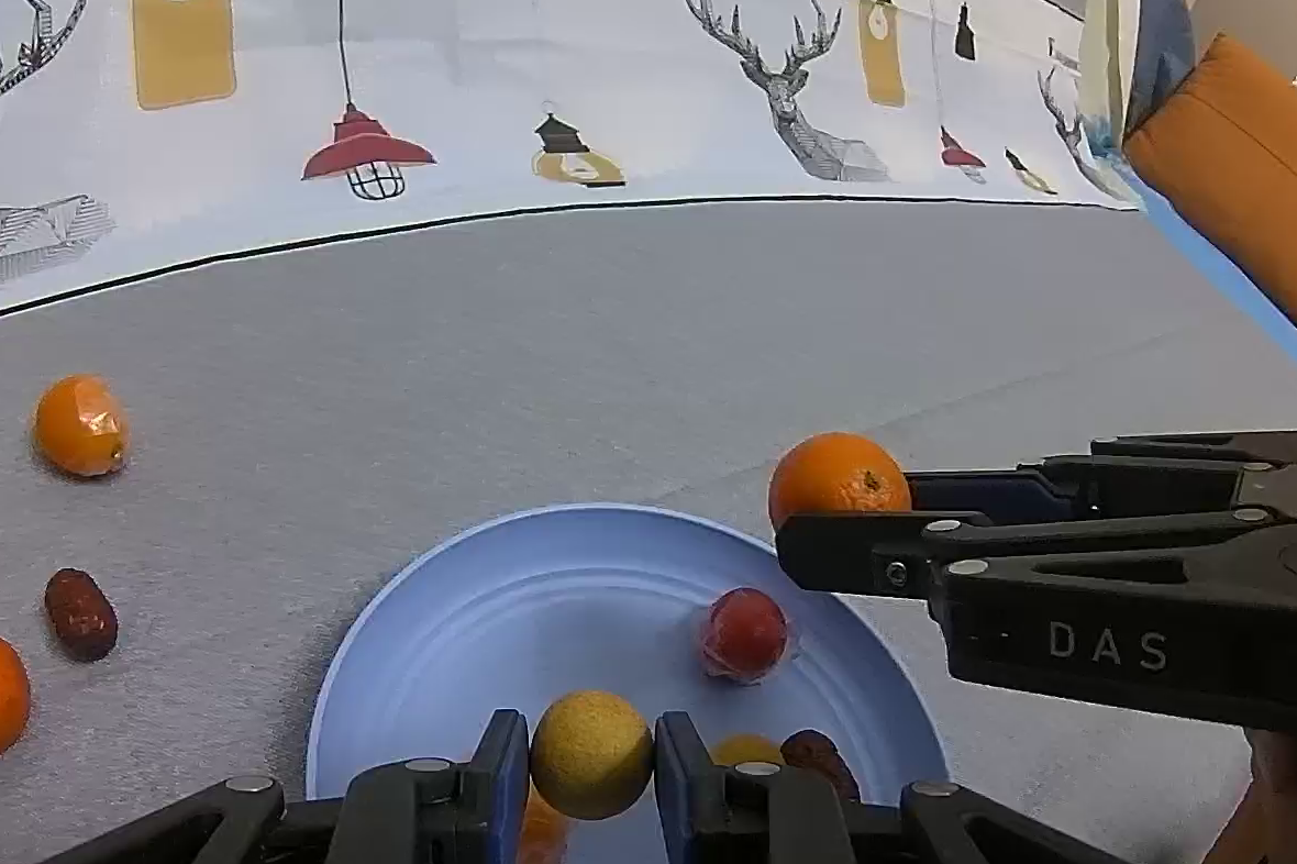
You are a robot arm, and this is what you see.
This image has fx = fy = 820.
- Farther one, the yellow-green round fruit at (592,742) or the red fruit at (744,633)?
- The red fruit.
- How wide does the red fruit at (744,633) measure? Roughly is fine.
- Approximately 3 cm.
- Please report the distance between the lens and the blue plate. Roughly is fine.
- Approximately 27 cm.
